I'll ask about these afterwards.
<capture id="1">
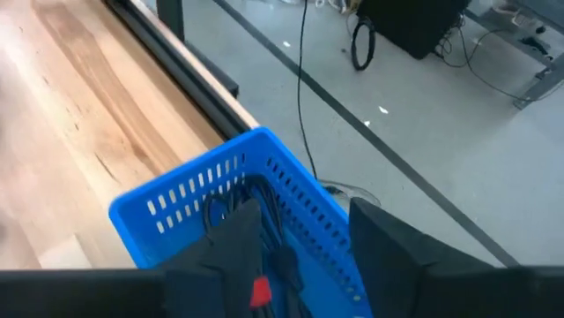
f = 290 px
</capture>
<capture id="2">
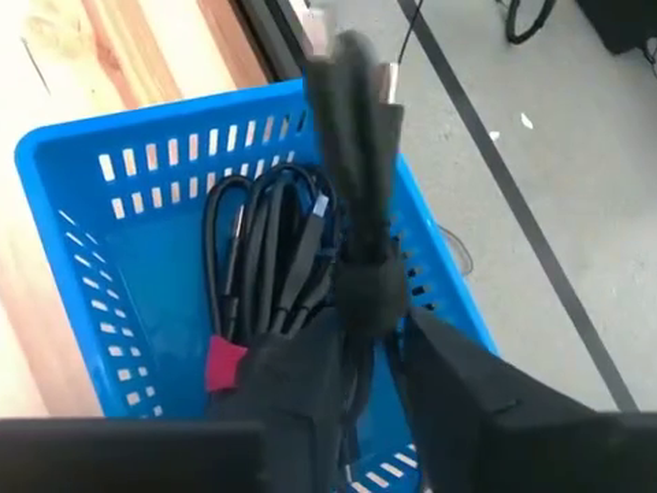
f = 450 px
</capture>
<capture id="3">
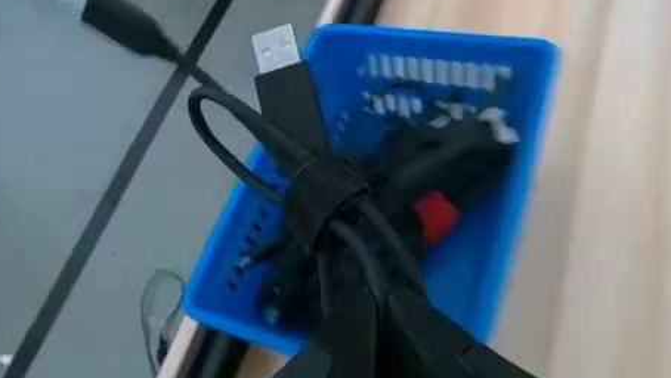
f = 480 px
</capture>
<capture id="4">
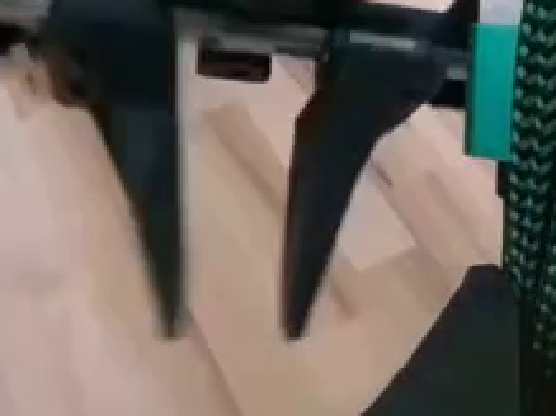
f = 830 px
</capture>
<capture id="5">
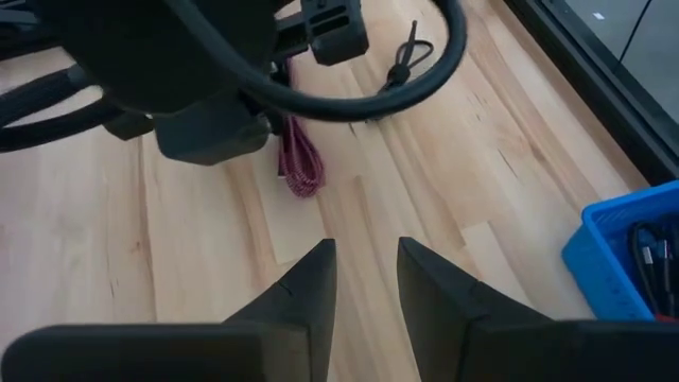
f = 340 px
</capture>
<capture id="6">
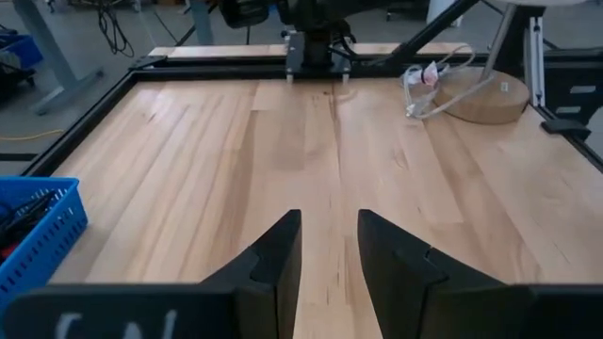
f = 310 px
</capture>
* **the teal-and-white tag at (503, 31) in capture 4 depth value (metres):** 0.10
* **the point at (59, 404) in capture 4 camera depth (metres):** 0.45
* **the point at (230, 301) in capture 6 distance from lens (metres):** 0.04
